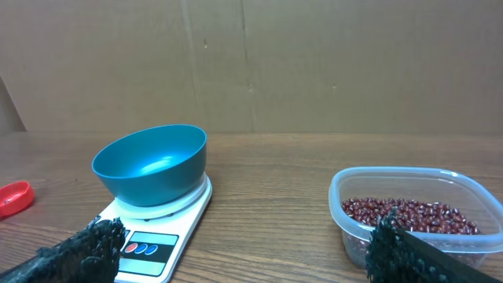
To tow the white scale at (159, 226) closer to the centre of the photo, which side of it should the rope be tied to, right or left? right
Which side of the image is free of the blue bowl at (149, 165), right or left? right
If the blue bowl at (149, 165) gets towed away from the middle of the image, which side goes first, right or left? left
